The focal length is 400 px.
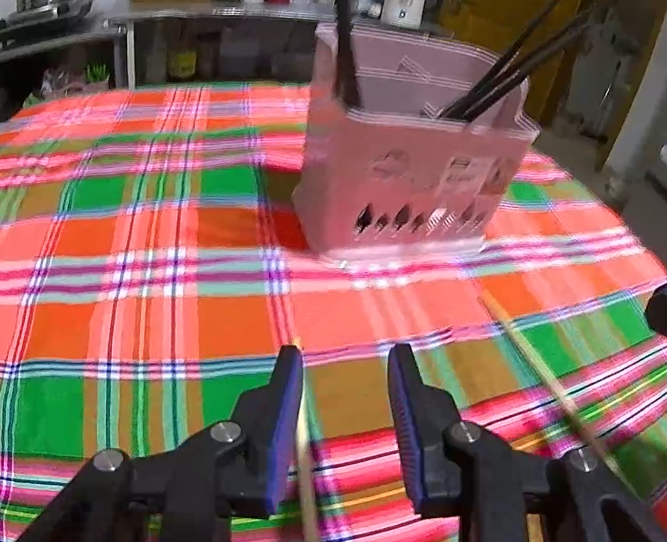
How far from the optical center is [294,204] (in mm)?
305

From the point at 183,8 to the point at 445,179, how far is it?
116.9 cm

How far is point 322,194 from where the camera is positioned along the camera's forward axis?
0.818 feet

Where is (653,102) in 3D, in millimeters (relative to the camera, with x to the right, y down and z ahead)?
(2262, -1162, 1905)

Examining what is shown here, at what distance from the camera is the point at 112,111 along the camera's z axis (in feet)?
1.33

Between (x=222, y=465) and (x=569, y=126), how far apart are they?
393.1 cm

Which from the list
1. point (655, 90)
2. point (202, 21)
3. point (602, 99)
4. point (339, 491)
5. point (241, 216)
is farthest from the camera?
point (602, 99)

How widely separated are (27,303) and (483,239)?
0.34 meters

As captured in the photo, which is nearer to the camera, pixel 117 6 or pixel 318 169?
pixel 318 169

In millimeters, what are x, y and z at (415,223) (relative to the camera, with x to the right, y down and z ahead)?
(58, -33, 271)

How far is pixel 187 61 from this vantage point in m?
1.25

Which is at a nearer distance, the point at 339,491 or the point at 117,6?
the point at 339,491

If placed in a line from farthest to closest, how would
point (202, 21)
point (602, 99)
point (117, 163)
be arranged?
point (602, 99)
point (202, 21)
point (117, 163)

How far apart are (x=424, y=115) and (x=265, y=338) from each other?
17.7 centimetres

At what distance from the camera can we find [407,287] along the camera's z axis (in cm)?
26.3

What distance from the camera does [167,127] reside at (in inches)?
14.94

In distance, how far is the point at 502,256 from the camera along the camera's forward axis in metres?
0.30

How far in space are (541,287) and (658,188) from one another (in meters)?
0.98

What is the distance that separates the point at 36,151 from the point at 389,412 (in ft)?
1.34

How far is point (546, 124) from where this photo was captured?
2895 millimetres

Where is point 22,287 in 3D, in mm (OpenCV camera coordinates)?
(-203, 13, 199)

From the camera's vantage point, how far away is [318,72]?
0.23 m

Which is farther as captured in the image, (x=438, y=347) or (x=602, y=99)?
(x=602, y=99)
